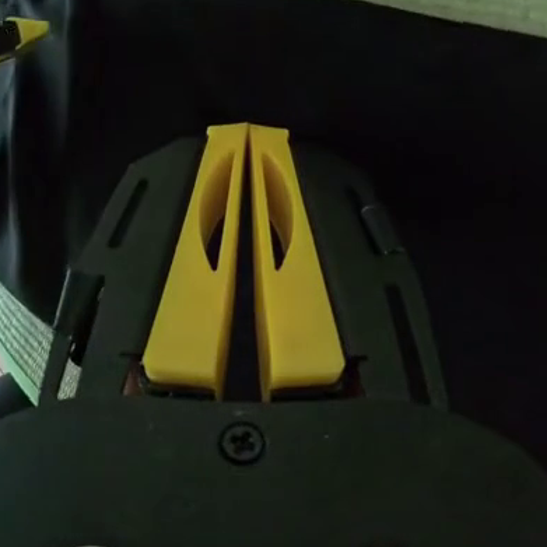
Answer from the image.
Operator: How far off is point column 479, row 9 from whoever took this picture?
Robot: about 8.3 inches
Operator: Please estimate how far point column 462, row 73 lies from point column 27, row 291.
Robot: about 16.6 inches
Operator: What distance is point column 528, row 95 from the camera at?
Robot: about 7.7 inches
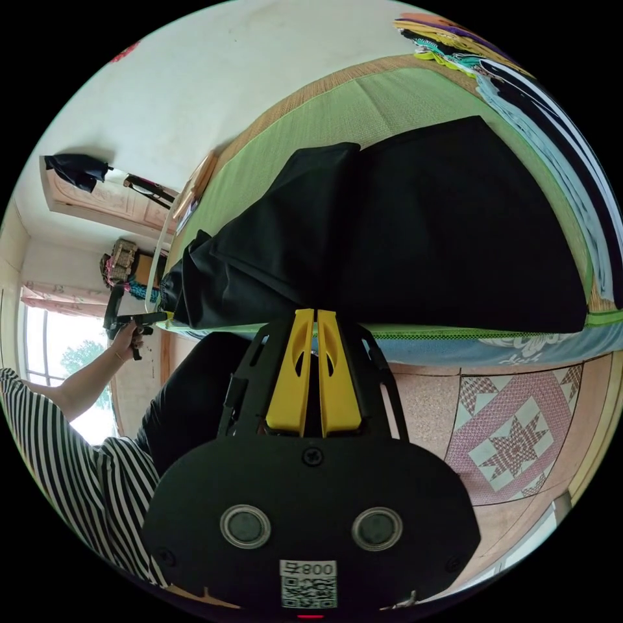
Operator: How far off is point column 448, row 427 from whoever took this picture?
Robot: about 27.7 inches
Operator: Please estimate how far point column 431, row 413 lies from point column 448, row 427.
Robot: about 5.3 inches
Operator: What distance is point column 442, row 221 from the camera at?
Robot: about 7.1 inches
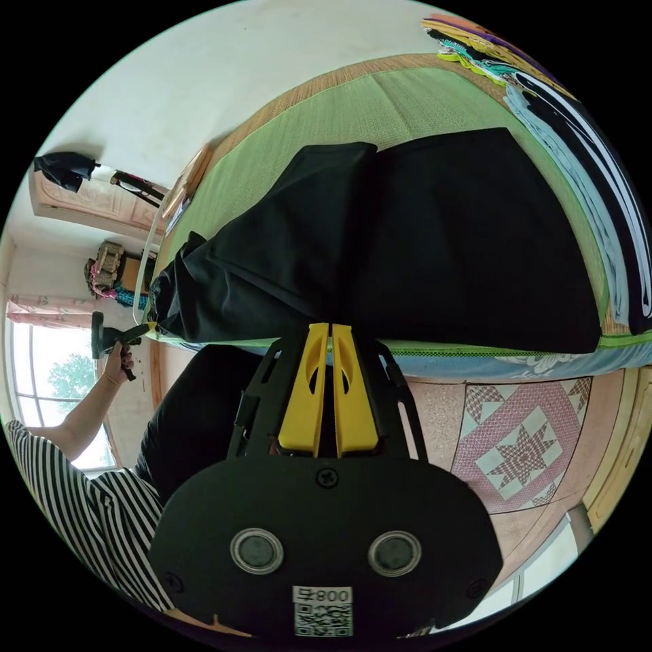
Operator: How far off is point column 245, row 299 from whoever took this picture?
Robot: about 12.4 inches
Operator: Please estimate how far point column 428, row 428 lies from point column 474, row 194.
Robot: about 41.3 inches
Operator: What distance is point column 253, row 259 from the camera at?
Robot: about 12.0 inches
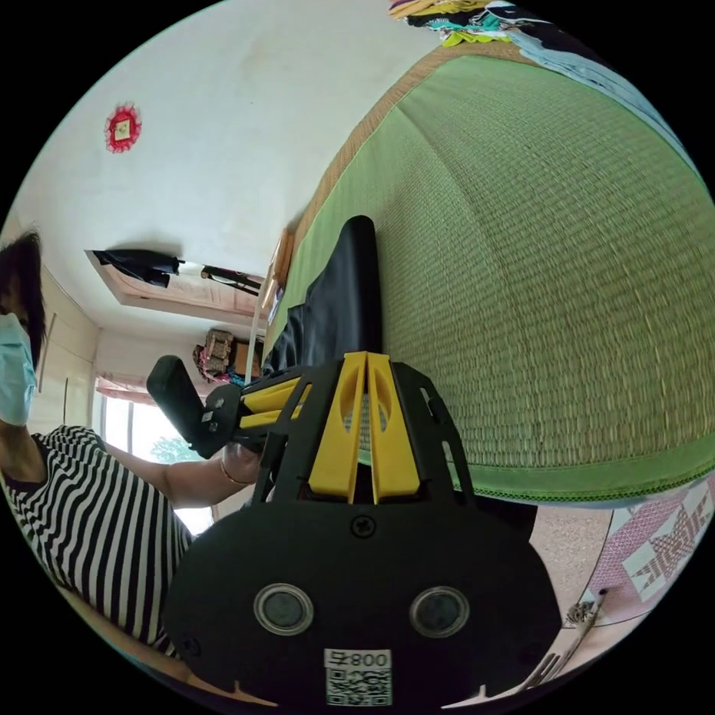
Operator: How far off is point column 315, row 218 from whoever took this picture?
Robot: about 37.1 inches
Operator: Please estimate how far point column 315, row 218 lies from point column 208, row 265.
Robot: about 59.1 inches
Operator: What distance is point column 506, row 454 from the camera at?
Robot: about 5.8 inches
